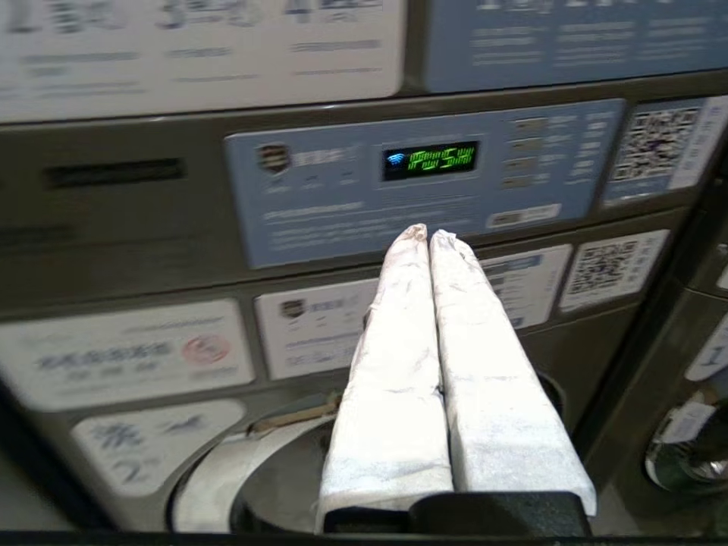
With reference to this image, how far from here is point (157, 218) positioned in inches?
12.31

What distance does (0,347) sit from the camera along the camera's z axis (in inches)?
13.82

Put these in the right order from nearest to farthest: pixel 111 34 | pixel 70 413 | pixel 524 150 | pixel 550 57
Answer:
1. pixel 111 34
2. pixel 550 57
3. pixel 524 150
4. pixel 70 413

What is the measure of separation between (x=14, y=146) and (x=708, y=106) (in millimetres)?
488

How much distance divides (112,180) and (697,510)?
1177 millimetres

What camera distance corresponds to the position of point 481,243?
0.404 metres

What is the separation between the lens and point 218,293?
36.3 centimetres

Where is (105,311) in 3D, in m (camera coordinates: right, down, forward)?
(-0.179, 0.027, 0.350)

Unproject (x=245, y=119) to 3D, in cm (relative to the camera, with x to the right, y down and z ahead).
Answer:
(-6.8, -8.8, 28.7)

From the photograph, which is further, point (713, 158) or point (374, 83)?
point (713, 158)

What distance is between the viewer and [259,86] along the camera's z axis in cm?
27.8

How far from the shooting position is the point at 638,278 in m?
0.530

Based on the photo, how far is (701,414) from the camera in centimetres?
74.1

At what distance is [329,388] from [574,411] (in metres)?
0.424

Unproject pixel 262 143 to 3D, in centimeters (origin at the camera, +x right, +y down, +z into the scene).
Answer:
(-6.0, -7.7, 29.8)

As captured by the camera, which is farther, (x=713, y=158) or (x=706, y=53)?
(x=713, y=158)

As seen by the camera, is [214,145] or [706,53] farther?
[706,53]

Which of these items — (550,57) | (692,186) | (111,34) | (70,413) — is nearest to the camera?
(111,34)

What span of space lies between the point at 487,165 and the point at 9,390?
394 millimetres

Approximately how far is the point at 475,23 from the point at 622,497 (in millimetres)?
956

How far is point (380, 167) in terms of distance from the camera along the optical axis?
33.0 cm

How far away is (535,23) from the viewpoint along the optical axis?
29.7 cm

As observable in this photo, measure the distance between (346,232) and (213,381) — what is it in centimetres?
17.9
